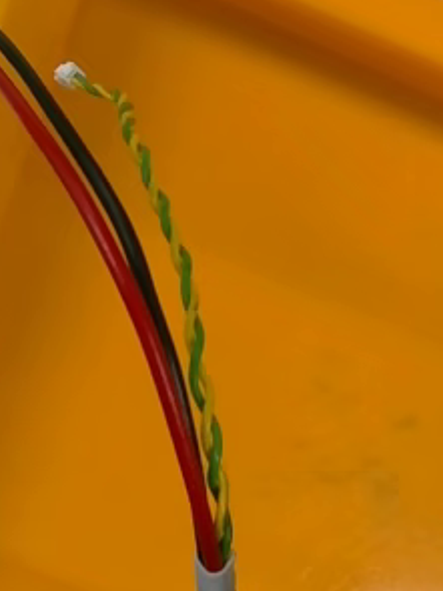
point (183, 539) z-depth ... 311 mm.
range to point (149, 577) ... 317 mm.
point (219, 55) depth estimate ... 257 mm.
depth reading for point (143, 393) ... 293 mm.
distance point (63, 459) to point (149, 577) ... 60 mm.
